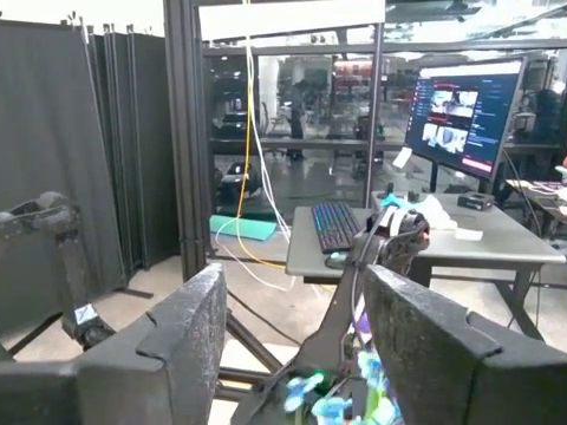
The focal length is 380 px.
Q1. What's the straight distance from the point at (306,34) over to the desk at (548,200)?
A1. 2.36 m

Q2. What's the 3D distance the point at (445,82) to the point at (501,93)?
A2. 0.28 m

Q3. Between the point at (306,45) and the desk at (548,200), which is at greater depth?
A3. the point at (306,45)

Q4. From this vantage point, how far off is the point at (425,27)?
A4. 3.38 m

Q5. ok so the point at (501,93) and the point at (445,82), which one is further away from the camera in this shot
A5. the point at (445,82)

Q6. What's the as-the-crow-flies distance from the point at (306,45) to the point at (425,27)?
A6. 1.04 m

Q7. What depth does the camera see the point at (306,34) at?
A7. 3.46 m

Q8. Which object lies further away from the lens, the point at (478,210) or the point at (113,46)?
A8. the point at (113,46)

